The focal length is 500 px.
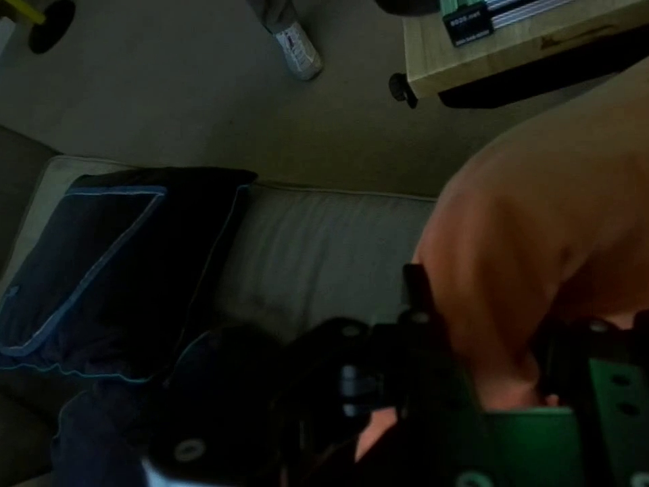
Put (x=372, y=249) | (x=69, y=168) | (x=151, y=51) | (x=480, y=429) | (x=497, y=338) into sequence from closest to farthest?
(x=480, y=429)
(x=497, y=338)
(x=372, y=249)
(x=69, y=168)
(x=151, y=51)

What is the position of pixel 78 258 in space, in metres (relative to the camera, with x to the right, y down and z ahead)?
(-0.388, 0.023, 0.804)

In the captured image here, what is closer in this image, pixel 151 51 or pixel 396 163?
pixel 396 163

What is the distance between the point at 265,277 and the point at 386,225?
22.9 cm

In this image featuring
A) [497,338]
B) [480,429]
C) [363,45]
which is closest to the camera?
[480,429]

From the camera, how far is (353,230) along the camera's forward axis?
0.78 metres

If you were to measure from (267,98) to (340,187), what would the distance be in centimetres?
51.1

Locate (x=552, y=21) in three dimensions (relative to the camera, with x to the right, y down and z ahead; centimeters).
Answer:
(19.9, -19.3, 42.5)

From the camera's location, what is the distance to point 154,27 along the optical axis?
7.501 feet

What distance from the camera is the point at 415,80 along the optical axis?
0.48 metres

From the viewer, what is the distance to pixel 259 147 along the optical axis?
64.24 inches

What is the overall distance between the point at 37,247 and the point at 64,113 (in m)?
1.80

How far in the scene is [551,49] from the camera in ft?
1.44

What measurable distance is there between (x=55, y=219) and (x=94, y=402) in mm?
380

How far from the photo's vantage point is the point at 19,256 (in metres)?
1.20

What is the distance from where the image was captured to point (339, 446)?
0.379 feet

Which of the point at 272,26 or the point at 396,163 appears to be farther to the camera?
the point at 272,26

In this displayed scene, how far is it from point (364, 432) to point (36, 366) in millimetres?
854

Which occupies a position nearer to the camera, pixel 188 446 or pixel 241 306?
pixel 188 446

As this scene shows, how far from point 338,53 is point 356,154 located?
16.47 inches

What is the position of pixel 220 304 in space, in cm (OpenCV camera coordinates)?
(-18.1, 10.5, 87.1)

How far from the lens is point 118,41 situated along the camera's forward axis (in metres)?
2.41

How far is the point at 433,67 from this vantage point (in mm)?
472
